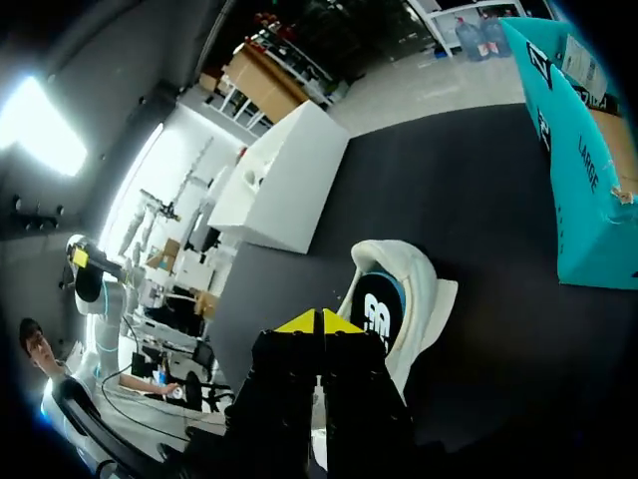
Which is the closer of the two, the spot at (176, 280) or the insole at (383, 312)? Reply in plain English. The insole at (383, 312).
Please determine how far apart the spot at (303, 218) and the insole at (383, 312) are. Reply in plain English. They're about 0.27 m apart.
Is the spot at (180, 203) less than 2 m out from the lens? no
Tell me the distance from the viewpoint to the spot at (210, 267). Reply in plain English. I'd say 3.40 m.
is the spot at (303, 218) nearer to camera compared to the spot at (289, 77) yes
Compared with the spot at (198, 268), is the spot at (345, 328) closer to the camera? yes
